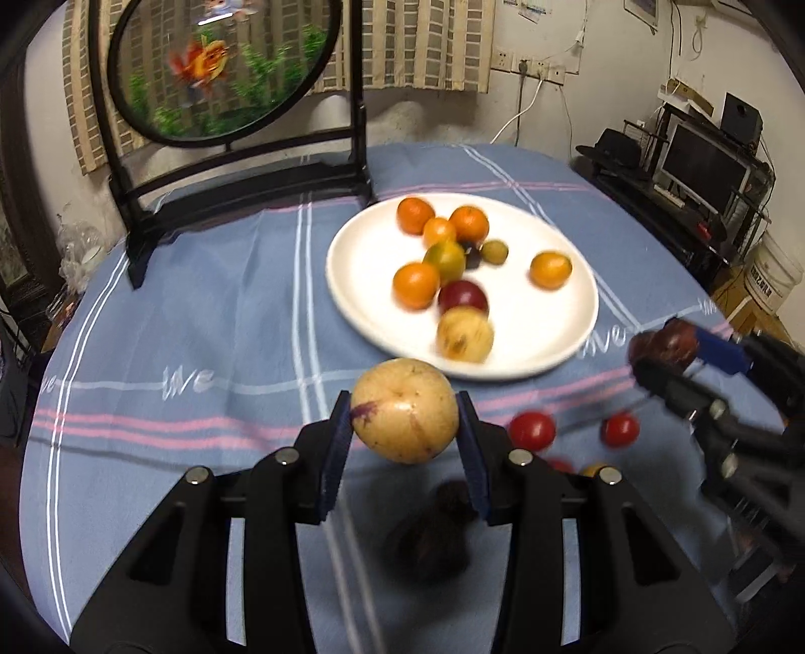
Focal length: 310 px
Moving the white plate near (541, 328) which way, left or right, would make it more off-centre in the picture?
right
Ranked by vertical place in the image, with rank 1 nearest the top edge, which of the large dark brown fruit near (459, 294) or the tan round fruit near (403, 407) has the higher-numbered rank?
the tan round fruit
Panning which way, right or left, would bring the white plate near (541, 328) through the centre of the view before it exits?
right
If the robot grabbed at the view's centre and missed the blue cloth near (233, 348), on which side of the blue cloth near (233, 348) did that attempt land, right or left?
right
